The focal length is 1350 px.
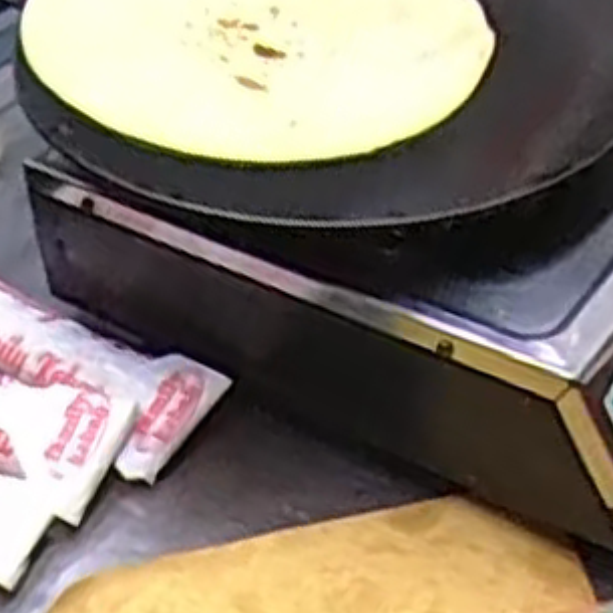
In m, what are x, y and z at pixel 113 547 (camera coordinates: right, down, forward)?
(-0.095, 0.119, 0.669)

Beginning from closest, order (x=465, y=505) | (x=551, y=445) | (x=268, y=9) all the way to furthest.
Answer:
(x=551, y=445), (x=465, y=505), (x=268, y=9)

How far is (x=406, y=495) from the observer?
2.253ft

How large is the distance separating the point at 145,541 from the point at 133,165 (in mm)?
187

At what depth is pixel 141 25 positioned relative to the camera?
29.08 inches

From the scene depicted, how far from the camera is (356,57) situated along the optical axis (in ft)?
2.36

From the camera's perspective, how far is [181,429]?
701 mm

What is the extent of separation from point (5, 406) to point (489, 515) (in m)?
0.26

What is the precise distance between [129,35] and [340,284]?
201 mm

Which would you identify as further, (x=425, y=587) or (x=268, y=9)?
(x=268, y=9)

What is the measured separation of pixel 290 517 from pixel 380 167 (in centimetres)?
18.3

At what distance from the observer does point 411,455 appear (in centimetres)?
68.4

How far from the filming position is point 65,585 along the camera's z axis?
0.65m

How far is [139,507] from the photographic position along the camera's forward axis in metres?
0.69

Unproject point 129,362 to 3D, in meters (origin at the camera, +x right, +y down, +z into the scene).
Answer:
(-0.095, 0.030, 0.724)

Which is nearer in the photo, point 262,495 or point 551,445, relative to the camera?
point 551,445

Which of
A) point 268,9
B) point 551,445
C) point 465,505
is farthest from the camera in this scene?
point 268,9

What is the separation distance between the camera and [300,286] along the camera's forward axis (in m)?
0.65

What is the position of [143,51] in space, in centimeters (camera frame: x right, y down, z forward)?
(-8.7, -13.7, 72.1)

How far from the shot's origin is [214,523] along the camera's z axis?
2.239 ft

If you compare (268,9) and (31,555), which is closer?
(31,555)

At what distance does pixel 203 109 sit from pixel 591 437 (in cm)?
25.5

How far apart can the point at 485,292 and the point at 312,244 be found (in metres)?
0.09
